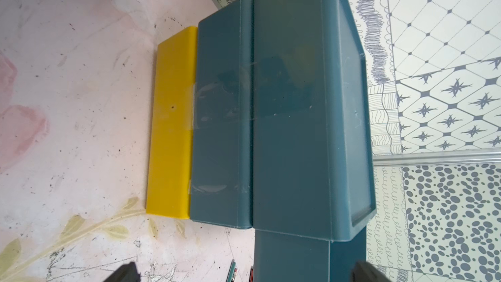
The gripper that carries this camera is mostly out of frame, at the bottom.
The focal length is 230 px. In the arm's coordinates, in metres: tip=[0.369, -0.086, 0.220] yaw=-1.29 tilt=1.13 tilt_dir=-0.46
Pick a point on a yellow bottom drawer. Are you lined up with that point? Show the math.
Yellow bottom drawer: at (171, 127)
Where the gripper would land if it went straight down: (63, 243)
Offset right in the picture ≈ 0.063 m
Offset up in the picture ≈ 0.111 m
Picture right, in the arm's axes = (cos(yaw), sin(yaw)) = (cos(-1.29), sin(-1.29)) = (0.277, -0.961)
Picture up, in the arm's axes = (-sin(yaw), cos(yaw)) = (0.961, 0.277)
Move = offset right × picture right + offset up × picture up = 0.063 × (0.277, -0.961) + 0.111 × (0.961, 0.277) = (0.124, -0.030) m
Goal = tip + move = (0.369, -0.086) + (0.124, -0.030) = (0.493, -0.116) m
Length of the move = √(0.124² + (-0.030)²) = 0.128 m
Lined up (within 0.02 m)? 0.128 ≥ 0.02, so no
